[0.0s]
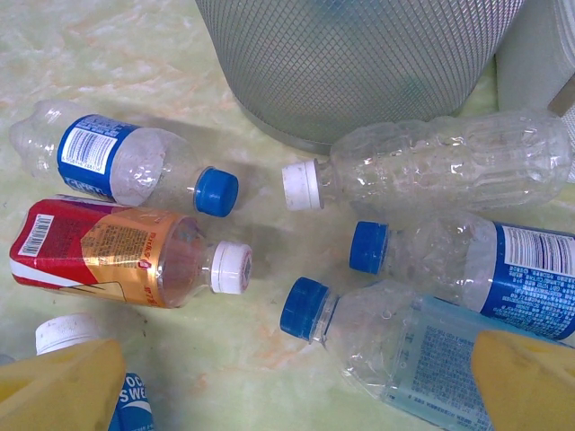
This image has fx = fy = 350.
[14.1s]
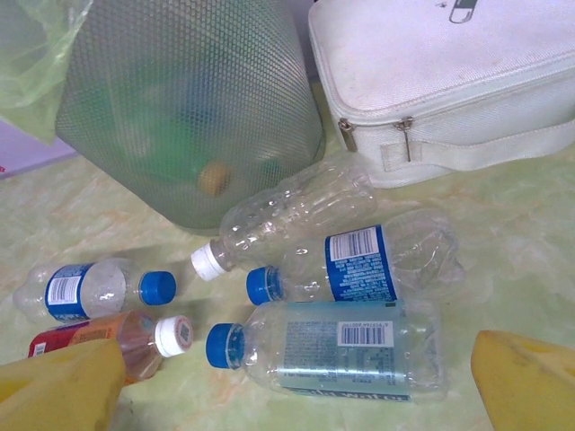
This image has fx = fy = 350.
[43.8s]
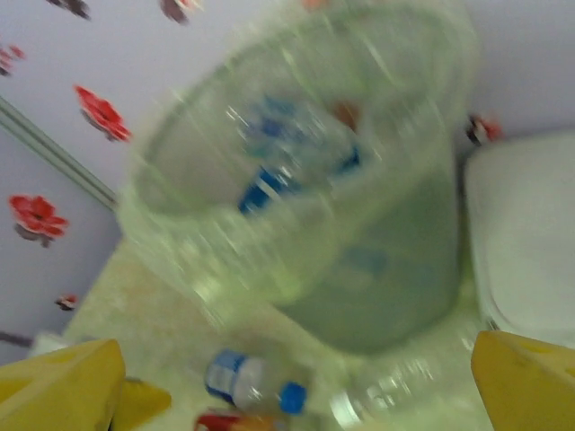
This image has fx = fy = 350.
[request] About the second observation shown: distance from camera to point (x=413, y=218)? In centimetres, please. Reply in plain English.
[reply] It's 23.9 centimetres away.
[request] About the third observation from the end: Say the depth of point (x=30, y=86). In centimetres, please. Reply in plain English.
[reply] It's about 33.3 centimetres away.
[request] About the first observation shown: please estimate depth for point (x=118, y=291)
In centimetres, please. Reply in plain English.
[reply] Somewhere near 19.2 centimetres.
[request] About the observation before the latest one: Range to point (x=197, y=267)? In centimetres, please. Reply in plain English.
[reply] That's 29.5 centimetres.
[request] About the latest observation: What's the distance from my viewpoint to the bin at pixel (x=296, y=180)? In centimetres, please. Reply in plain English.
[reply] Its depth is about 31.3 centimetres.
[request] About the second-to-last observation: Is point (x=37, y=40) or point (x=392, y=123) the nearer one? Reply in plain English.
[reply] Point (x=37, y=40), by the look of it.
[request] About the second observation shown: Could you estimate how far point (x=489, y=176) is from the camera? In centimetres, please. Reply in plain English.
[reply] I'd say 29.8 centimetres.
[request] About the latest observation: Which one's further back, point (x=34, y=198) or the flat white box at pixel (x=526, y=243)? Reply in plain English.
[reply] Point (x=34, y=198).
